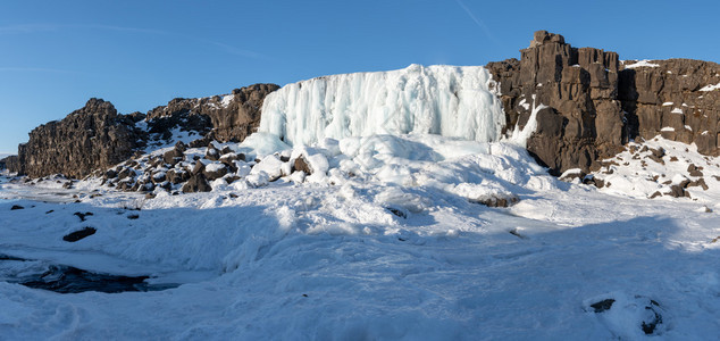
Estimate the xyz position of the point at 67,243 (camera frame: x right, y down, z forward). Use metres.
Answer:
(-10.69, 2.68, 14.13)

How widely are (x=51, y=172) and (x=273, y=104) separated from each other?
117 feet

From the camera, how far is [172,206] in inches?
706

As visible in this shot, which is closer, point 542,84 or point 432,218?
point 432,218

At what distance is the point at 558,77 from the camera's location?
2489 cm

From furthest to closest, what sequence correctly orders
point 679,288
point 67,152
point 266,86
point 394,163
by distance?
point 67,152, point 266,86, point 394,163, point 679,288

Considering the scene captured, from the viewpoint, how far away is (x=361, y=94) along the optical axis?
1189 inches

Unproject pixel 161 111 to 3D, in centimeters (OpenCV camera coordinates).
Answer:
(-2568, -758, 5009)

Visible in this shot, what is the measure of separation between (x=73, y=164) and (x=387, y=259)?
4947cm

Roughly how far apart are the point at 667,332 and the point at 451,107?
954 inches

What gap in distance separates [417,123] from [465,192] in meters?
11.3

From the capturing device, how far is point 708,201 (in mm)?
17641

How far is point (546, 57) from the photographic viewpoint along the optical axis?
1005 inches

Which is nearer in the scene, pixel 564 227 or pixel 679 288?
pixel 679 288

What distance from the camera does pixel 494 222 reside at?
45.1 ft

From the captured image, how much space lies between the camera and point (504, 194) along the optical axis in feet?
55.6

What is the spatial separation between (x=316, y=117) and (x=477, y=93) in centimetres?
1261

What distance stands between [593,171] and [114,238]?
82.8 ft

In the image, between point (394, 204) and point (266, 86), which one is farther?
point (266, 86)

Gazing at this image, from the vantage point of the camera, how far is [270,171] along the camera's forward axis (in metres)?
23.9

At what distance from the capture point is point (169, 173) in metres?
27.5

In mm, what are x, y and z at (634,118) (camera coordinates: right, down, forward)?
(18371, -3461, 25891)

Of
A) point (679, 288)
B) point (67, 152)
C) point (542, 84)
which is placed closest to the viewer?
point (679, 288)
